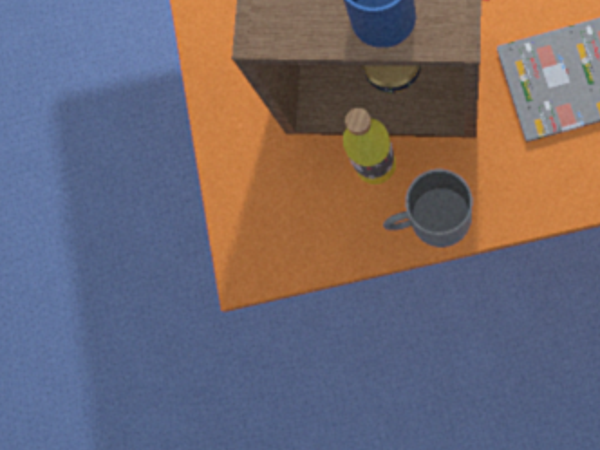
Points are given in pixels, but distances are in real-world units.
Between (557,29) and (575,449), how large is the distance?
0.982m

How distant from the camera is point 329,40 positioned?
1022 millimetres

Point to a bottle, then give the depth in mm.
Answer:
(369, 147), 1157 mm

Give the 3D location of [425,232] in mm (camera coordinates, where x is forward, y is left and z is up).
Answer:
(1180, -162, -10)

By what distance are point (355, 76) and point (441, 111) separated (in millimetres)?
138

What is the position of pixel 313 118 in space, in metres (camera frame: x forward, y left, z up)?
(1.333, -0.019, 0.155)

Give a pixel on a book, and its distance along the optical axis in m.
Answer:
(584, 75), 1.280 m

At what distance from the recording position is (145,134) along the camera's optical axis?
7.152ft

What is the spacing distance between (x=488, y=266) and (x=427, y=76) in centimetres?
77.7

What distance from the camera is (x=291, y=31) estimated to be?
3.383 feet

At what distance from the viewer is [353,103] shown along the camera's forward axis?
4.352 ft

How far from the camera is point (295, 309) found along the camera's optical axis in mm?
2049

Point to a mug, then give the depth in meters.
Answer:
[436,208], 1.293 meters

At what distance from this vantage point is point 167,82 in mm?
2193

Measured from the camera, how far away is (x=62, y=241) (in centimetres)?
216.9

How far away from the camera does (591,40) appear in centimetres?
128.7
